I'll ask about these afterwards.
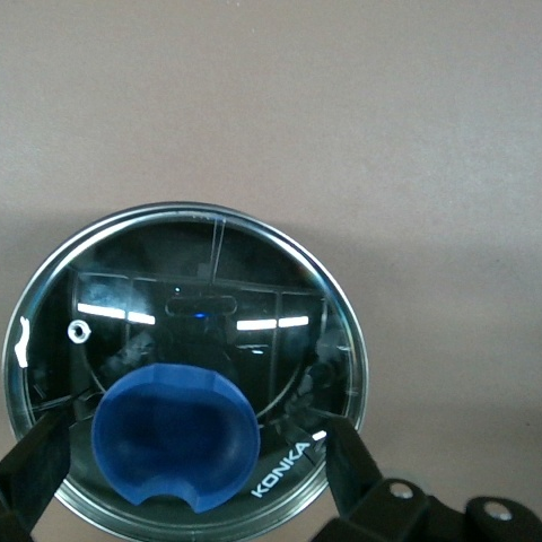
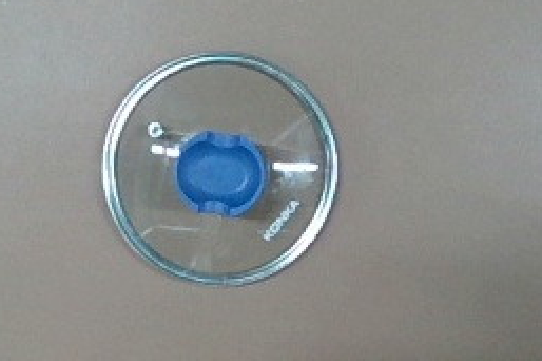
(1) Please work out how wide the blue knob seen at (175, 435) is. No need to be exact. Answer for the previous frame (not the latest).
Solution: I'd say 6 cm.
